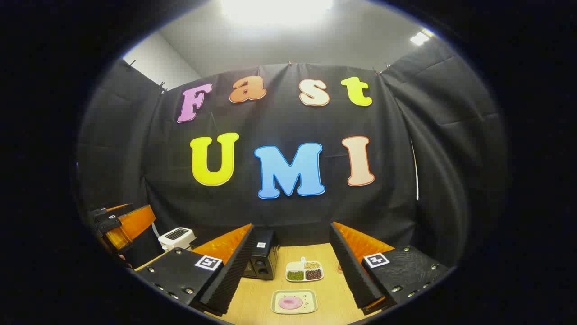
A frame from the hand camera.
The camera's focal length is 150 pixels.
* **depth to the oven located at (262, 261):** 389 millimeters
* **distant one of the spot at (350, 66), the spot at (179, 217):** the spot at (350, 66)
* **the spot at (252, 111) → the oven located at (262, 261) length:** 786 millimeters
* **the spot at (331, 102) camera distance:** 719 millimeters
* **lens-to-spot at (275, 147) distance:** 706 millimeters
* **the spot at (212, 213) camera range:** 693 millimeters
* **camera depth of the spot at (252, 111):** 717 millimeters
